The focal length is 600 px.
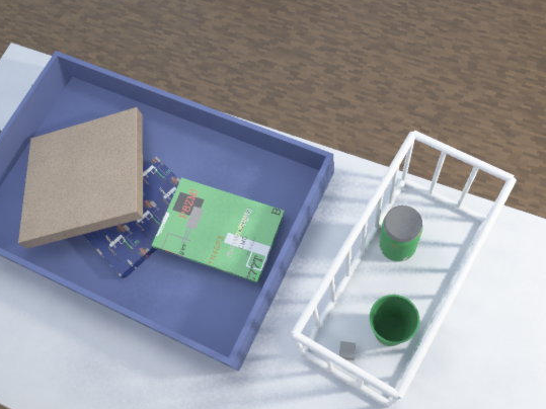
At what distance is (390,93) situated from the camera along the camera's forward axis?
2.101 metres

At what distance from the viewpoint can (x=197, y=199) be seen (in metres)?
1.091

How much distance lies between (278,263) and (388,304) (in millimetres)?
190

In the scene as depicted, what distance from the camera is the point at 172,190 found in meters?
1.120

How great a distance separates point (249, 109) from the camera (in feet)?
7.024

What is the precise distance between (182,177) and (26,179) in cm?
29.1

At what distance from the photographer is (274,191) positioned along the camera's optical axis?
3.672ft

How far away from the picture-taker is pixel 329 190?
111.1 centimetres

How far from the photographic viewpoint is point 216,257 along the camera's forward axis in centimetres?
105.0

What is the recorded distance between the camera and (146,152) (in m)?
1.182

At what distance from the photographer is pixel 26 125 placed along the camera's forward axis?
119.6 centimetres

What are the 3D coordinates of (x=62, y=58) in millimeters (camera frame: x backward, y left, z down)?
(-1202, 416, -289)

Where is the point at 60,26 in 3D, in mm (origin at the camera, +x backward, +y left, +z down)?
(-2379, 831, -694)

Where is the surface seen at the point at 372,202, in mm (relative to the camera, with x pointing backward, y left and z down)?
(-892, -147, -2)

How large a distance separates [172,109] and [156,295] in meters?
0.365

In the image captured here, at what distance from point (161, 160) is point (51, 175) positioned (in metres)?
0.204
